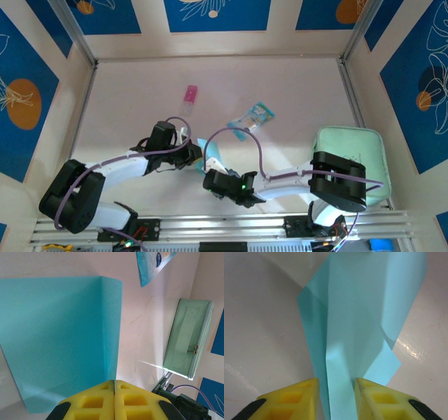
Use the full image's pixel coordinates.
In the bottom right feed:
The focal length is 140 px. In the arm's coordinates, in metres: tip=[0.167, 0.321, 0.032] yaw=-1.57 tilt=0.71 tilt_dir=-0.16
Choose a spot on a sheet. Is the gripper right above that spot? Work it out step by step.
Sheet: pixel (364, 304)
Spot straight below the gripper: (334, 382)
Error right in the picture ≈ 0.027 m
Error up in the picture ≈ 0.069 m
Picture right, in the arm's axes = (cos(yaw), sin(yaw)) = (cos(-1.57), sin(-1.57)) = (0.001, -1.000)
Picture up, in the arm's axes = (-sin(yaw), cos(yaw)) = (1.000, 0.001)
Move = error right × picture right + error up × picture up = 0.027 × (0.001, -1.000) + 0.069 × (1.000, 0.001) = (0.069, -0.027) m
New position = tip + move = (0.167, 0.321) + (0.069, -0.027) = (0.236, 0.294) m
Length of the move = √(0.069² + (-0.027)²) = 0.074 m
Lined up (within 0.02 m)? 0.074 ≥ 0.02, so no
